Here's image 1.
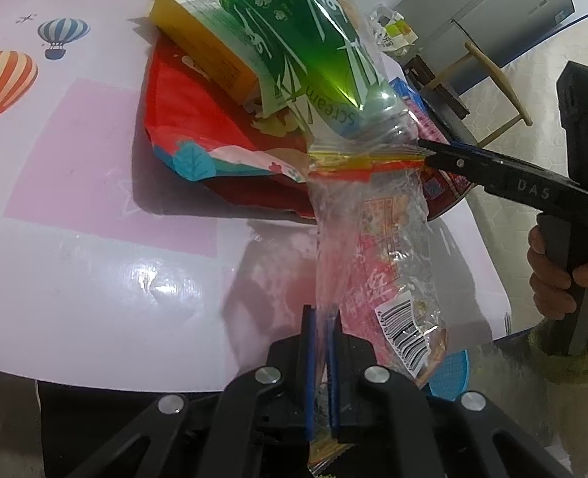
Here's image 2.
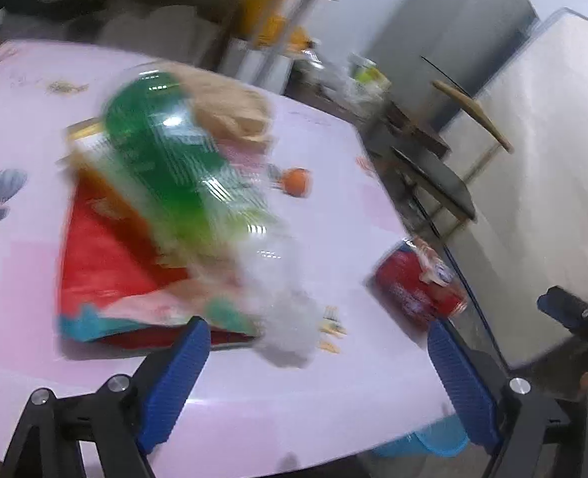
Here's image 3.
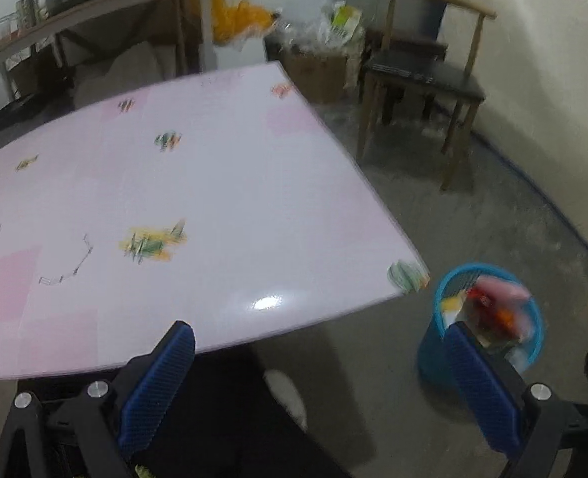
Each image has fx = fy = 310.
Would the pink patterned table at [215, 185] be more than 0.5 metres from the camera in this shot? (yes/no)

no

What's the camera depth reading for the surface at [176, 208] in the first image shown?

roughly 0.128 metres

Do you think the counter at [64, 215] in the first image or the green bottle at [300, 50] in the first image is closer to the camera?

the counter

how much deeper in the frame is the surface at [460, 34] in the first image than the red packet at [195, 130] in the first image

roughly 1.140 metres

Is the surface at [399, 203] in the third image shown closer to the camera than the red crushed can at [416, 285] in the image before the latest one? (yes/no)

no

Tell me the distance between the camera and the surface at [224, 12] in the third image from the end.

roughly 0.172 metres

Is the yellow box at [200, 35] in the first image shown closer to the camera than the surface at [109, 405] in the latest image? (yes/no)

no

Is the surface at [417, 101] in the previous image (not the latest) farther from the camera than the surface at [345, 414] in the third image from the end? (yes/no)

yes

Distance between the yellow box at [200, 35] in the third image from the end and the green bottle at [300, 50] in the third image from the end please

roughly 0.073 metres

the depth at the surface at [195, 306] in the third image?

roughly 0.215 metres

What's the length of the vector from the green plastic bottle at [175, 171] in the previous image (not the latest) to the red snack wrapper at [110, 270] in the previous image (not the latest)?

roughly 0.083 metres

